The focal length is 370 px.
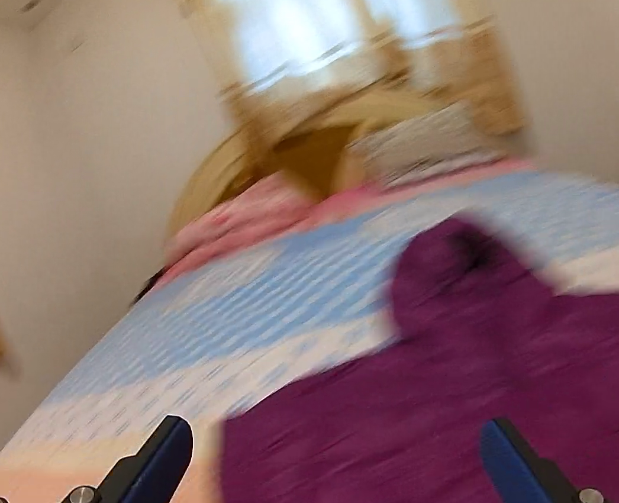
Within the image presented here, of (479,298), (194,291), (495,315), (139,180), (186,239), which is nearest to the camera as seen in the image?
(495,315)

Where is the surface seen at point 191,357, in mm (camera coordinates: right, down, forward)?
(-220, 187, 628)

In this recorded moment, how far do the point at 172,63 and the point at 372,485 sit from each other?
2099mm

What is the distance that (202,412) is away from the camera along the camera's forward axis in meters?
0.444

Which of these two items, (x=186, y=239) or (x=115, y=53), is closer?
(x=186, y=239)

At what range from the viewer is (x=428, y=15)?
1501 mm

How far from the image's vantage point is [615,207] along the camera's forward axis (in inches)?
23.85

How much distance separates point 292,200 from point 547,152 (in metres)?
1.338

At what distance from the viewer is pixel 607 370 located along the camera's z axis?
0.237 metres

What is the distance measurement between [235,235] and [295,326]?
34.25 inches

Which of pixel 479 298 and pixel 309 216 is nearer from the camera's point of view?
pixel 479 298

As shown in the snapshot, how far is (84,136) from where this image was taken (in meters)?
1.894

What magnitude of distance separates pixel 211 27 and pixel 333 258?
1.519m

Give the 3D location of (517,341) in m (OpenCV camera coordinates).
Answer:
(0.215, 0.086, 0.324)

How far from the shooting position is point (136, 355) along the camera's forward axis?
29.53 inches

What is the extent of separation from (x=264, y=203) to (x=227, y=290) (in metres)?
0.583

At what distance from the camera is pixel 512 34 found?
1.430 meters

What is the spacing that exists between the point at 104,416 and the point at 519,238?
0.836 meters

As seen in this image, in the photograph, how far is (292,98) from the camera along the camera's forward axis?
1.653 m

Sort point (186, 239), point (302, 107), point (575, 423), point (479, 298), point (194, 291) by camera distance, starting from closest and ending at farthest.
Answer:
point (575, 423) → point (479, 298) → point (194, 291) → point (186, 239) → point (302, 107)

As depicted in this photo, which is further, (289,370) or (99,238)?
(99,238)

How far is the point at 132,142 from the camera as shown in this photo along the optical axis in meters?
1.879

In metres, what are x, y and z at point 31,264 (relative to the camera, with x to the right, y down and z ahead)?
(-1.506, -0.008, 1.555)
